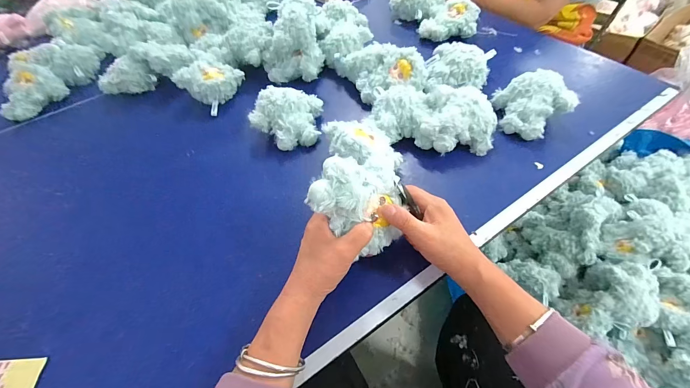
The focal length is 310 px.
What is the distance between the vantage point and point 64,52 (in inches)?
27.59

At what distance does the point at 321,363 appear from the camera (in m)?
0.342

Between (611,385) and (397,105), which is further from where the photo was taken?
(397,105)

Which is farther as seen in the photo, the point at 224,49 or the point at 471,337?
the point at 224,49

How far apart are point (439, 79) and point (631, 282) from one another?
1.967 feet

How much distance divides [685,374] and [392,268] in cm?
67.0

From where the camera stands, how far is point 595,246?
75.5 cm

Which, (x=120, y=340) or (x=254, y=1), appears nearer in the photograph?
(x=120, y=340)

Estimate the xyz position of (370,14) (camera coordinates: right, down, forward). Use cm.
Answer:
(7.3, -50.4, 85.7)

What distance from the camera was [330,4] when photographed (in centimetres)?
74.3

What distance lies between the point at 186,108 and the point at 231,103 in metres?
0.115

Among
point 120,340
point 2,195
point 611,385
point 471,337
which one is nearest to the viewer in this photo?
point 611,385

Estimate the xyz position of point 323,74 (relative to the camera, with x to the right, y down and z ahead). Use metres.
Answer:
(-0.047, -0.263, 0.673)

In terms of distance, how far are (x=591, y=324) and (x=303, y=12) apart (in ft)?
2.919

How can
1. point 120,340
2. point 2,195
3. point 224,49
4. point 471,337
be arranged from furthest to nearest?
point 224,49 > point 2,195 > point 471,337 > point 120,340

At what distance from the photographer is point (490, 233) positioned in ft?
1.384

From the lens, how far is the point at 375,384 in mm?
789

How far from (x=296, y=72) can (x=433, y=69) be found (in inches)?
11.27

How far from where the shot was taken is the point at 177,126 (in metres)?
0.639

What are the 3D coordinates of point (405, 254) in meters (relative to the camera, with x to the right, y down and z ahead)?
(0.082, 0.082, 0.413)

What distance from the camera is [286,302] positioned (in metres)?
0.315

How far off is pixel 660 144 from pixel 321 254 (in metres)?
1.183

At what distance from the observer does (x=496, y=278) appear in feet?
1.089
